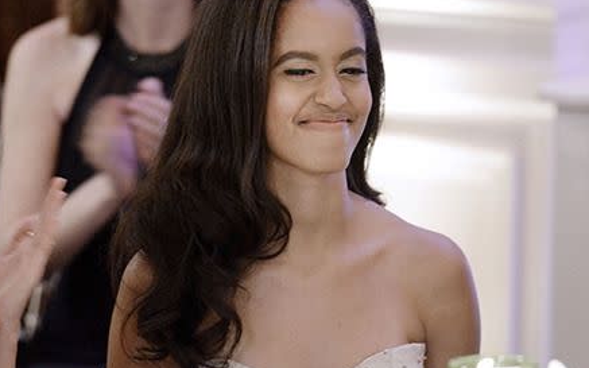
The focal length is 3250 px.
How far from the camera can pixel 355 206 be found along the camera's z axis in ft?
17.6

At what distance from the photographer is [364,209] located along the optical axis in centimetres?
539

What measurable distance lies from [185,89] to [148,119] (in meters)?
1.38

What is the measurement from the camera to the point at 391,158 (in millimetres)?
8769

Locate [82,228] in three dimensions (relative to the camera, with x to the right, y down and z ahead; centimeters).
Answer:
(-43, 9, 662)

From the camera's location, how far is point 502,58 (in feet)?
28.1

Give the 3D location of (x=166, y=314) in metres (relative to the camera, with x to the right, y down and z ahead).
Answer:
(-0.20, 0.20, 5.03)

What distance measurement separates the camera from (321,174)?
16.9ft

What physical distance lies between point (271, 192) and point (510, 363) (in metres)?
1.04

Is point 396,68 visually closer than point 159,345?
No

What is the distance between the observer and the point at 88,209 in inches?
260

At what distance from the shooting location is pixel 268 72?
16.5 feet

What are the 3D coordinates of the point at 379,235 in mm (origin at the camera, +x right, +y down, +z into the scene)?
(140, 85, 5370)

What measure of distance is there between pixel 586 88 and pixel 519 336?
1.10 meters

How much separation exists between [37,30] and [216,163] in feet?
7.00

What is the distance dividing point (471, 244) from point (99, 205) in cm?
237

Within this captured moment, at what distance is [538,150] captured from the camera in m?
8.50

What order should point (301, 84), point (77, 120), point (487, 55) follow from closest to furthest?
point (301, 84) < point (77, 120) < point (487, 55)

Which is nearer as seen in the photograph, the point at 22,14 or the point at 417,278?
the point at 417,278

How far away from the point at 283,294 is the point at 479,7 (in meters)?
3.47

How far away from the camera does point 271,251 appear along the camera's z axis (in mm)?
5208

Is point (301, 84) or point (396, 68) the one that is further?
point (396, 68)

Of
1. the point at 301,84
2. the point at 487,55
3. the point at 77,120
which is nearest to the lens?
the point at 301,84
